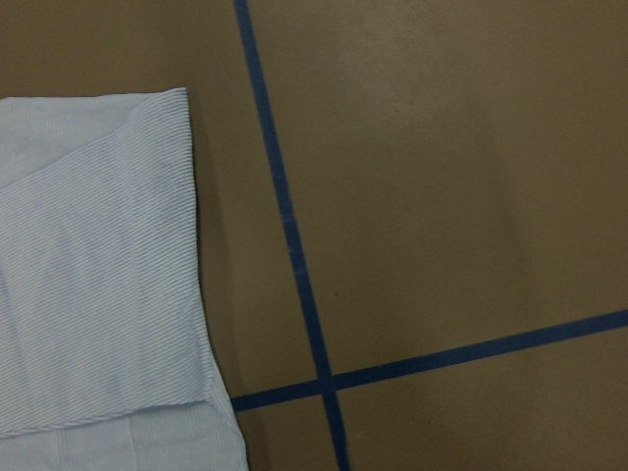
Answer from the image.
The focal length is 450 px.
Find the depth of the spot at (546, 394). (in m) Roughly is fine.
0.28 m.
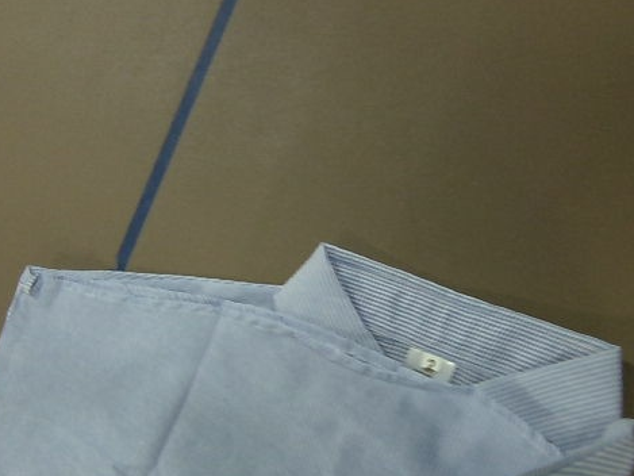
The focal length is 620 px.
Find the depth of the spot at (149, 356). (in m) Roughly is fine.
0.39 m.
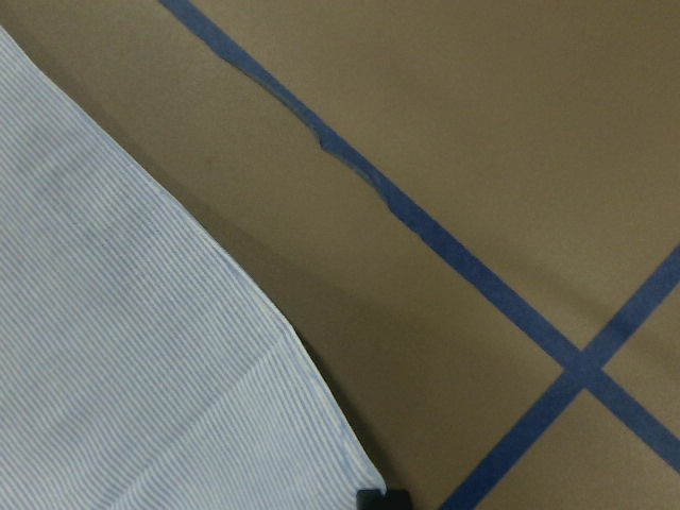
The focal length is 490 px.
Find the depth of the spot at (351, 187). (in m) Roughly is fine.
0.21 m.
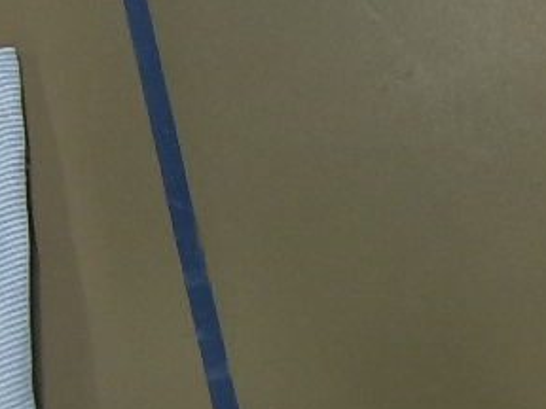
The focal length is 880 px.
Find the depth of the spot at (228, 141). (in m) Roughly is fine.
0.35 m.
